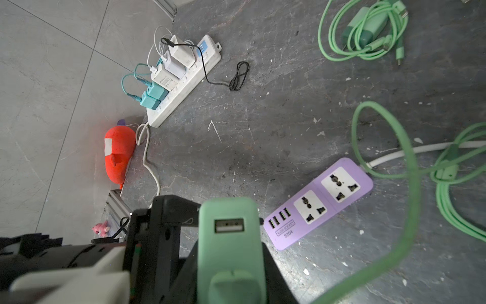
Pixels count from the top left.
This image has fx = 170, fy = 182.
Which half of the frame is the worse place to drop a tool that must not touch the purple power strip, right or left? right
If a scanner moves across this frame right to left, which of the green adapter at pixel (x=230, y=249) or the purple power strip gets scanned earlier? the purple power strip
If this were one lens of a stereo pair, which would show the larger disparity between left and right images: the purple power strip or the green adapter? the green adapter
If the rule is 'grab the purple power strip unless it is farther from the camera than the green adapter', should the purple power strip be grabbed? no
